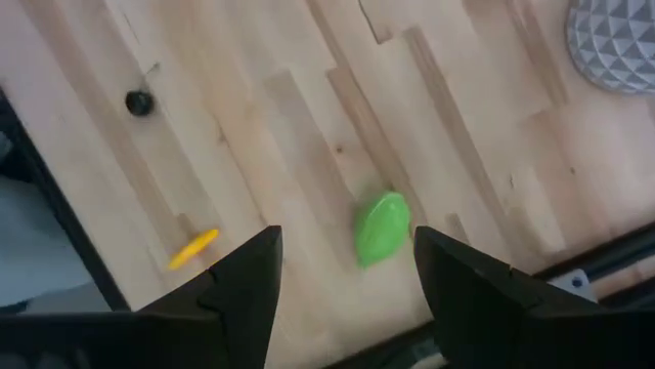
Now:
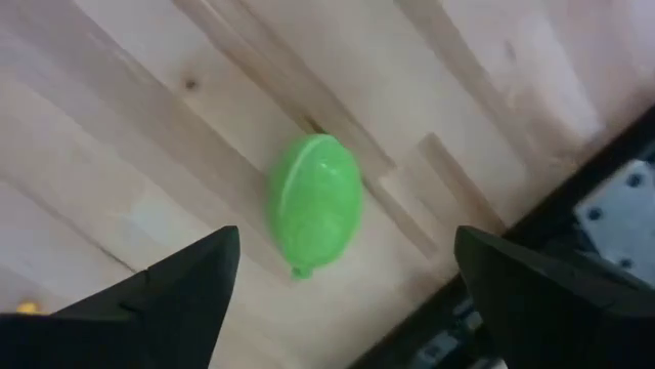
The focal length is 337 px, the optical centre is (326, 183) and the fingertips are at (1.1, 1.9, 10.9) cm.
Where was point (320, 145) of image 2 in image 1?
[393, 197]
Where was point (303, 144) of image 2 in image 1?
[384, 195]
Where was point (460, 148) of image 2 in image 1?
[471, 228]
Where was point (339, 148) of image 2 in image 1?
[402, 201]
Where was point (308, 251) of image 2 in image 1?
[371, 250]
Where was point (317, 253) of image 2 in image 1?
[376, 253]
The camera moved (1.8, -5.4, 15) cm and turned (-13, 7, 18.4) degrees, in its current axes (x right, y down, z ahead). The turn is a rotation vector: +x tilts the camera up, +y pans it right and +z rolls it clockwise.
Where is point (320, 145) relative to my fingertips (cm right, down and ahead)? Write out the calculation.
In image 1: (393, 197)
Lens distortion: small
With the camera's turn undone = (393, 197) rotated by (13, -7, -18.4) degrees = (341, 106)
Parallax in y = 106 - 145 = -39 px
Pixels from centre = 106 - 183 = -77 px
Depth = (focal length * move down - pixels from centre * move ahead) / parallax = (337 * (-5.4) - (-77) * 15) / (-39) = (-1819.8 - (-1155)) / (-39) = -664.8 / (-39) = 17.0 cm
Right of the camera = (x - centre x) * depth / focal length = (320 - 326) * 17.0 / 337 = -0.3 cm
Down from the camera = (y - centre y) * depth / focal length = (145 - 183) * 17.0 / 337 = -1.9 cm
From the fingertips = (right, down, depth) - fingertips = (-0.3, -1.9, 17.0) - (1.1, 1.9, 10.9) = (-1.4, -3.8, 6.1) cm
Is that point where the fingertips would close? no
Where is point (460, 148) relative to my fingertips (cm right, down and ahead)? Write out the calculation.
In image 1: (471, 228)
Lens distortion: small
With the camera's turn undone = (471, 228) rotated by (13, -7, -18.4) degrees = (421, 112)
Parallax in x = 421 - 460 = -39 px
Pixels from centre = 421 - 326 = 95 px
Depth = (focal length * move right - pixels from centre * move ahead) / parallax = (337 * 1.8 - 95 * 15) / (-39) = (606.6 - 1425) / (-39) = -818.4 / (-39) = 21.0 cm
Right of the camera = (x - centre x) * depth / focal length = (460 - 326) * 21.0 / 337 = 8.4 cm
Down from the camera = (y - centre y) * depth / focal length = (148 - 183) * 21.0 / 337 = -2.2 cm
From the fingertips = (right, down, depth) - fingertips = (8.4, -2.2, 21.0) - (1.1, 1.9, 10.9) = (7.3, -4.1, 10.1) cm
Is that point where the fingertips would close? no
